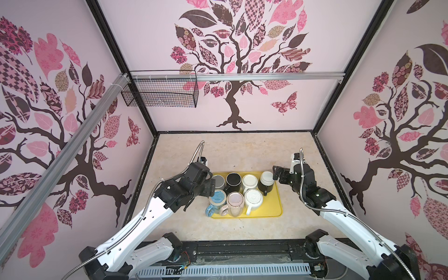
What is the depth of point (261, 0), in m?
0.710
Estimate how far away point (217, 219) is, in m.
0.842
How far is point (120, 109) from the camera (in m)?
0.840
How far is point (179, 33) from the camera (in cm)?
79.2
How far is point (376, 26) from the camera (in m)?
0.759
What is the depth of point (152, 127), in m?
1.188
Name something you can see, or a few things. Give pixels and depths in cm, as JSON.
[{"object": "black wire basket", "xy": [143, 88], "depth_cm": 96.6}, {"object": "white slotted cable duct", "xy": [212, 270], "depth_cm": 71.6}]
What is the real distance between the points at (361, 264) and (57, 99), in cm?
106.8
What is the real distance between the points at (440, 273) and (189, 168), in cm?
88.3
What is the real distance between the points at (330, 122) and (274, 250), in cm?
89.3
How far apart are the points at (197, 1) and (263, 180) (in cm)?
85.5
